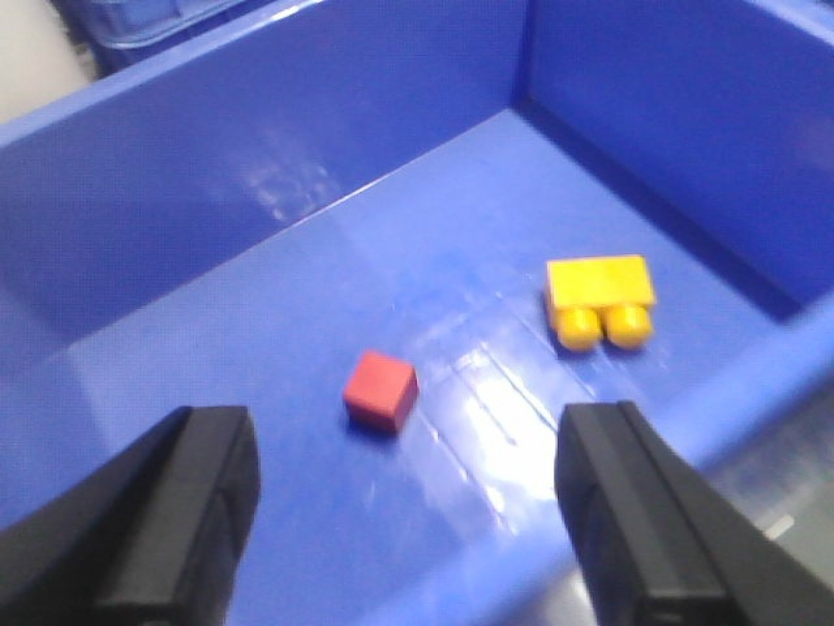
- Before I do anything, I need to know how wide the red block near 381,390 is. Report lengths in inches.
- Something like 1.6in.
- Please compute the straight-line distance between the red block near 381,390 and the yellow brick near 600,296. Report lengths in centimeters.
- About 14.8cm apart.
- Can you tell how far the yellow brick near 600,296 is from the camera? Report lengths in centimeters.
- 40.1cm from the camera.
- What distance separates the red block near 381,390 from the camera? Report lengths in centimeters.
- Roughly 38.2cm from the viewpoint.
